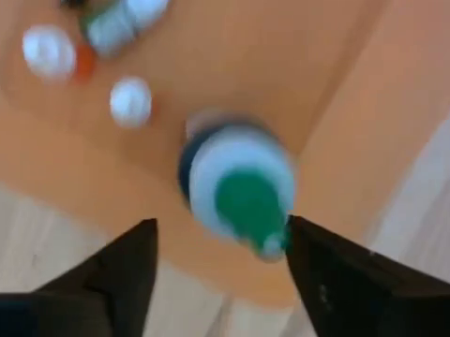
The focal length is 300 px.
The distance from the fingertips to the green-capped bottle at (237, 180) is 4cm.
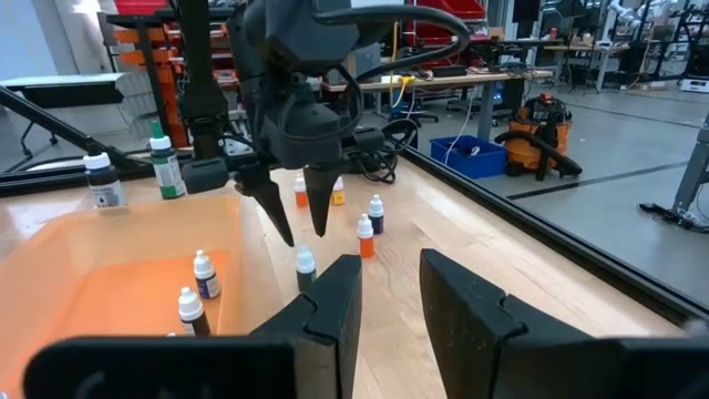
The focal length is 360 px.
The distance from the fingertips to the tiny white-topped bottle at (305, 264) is 24cm.
